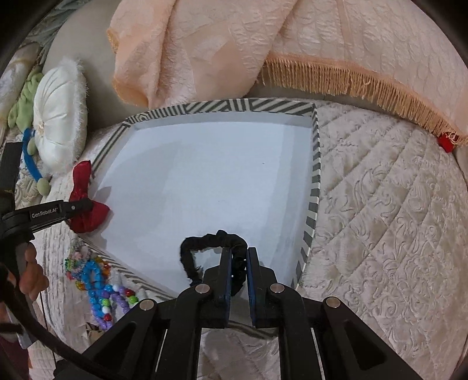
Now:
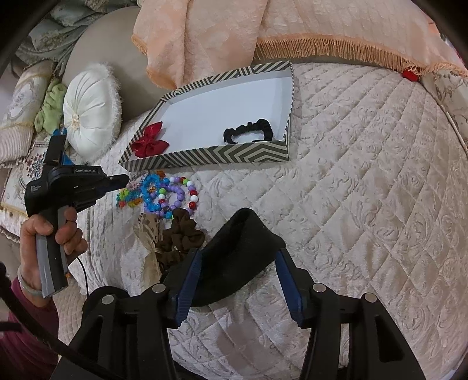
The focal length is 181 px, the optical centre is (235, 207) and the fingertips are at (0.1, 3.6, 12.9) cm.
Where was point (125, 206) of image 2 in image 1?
[73, 281]
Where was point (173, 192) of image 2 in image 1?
[118, 303]
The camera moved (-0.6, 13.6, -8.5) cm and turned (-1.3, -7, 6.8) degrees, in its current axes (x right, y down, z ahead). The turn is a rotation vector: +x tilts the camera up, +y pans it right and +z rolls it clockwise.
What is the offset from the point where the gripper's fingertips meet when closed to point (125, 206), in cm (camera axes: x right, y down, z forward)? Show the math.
Same point in image 1: (73, 281)
Lens distortion: too large to triangulate
Depth ≈ 29.1 cm
Right of the camera ≈ -20.4 cm
Down from the camera ≈ -0.3 cm
From the fingertips = (right, down, depth) - fingertips = (-20.4, -0.3, 29.1) - (0.1, 3.6, 12.9) = (-20.5, -3.9, 16.2) cm
Would closing now pinch that exact spot? no
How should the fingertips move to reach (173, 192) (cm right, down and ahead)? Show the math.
Same point in image 1: (118, 303)
Lens distortion: too large to triangulate
Depth ≈ 25.0 cm
Right of the camera ≈ -9.0 cm
Down from the camera ≈ -2.2 cm
From the fingertips = (right, down, depth) - fingertips = (-9.0, -2.2, 25.0) - (0.1, 3.6, 12.9) = (-9.1, -5.8, 12.1) cm
Would closing now pinch that exact spot? no
